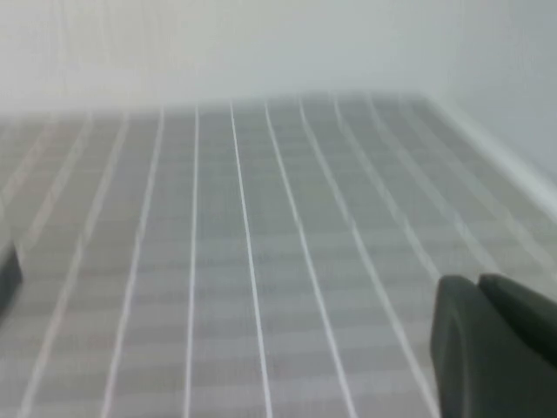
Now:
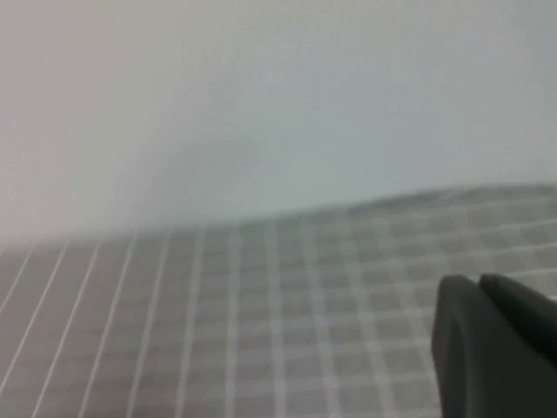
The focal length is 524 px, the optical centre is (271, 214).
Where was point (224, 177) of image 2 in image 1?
[117, 63]
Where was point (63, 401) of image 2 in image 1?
out of view
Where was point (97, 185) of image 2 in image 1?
out of view
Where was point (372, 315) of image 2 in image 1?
[246, 163]
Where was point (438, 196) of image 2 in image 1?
[316, 106]
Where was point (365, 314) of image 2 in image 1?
[240, 163]
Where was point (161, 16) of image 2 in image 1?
out of view
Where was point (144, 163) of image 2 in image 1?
[36, 37]
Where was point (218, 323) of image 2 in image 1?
[95, 166]
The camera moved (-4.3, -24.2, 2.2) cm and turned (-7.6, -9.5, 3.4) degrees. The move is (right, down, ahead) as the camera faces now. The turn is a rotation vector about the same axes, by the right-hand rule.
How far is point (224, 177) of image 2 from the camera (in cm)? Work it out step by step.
In image 1: (117, 63)
Lens distortion: small
Corrected for the turn = (117, 63) rotated by (7.6, 9.5, -3.4) degrees = (192, -2)
Shift in y = -2 - 177 = -179 px
Pixels from centre = -2 - 214 = -216 px
Depth = (focal length * move down - pixels from centre * move ahead) / shift = (524 * (-24.2) - (-216) * 2.2) / (-179) = (-12680.8 - (-475.2)) / (-179) = -12205.6 / (-179) = 68.2 cm
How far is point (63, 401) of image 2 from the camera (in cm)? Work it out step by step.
In image 1: out of view, so can't triangulate
Depth: about 51.8 cm
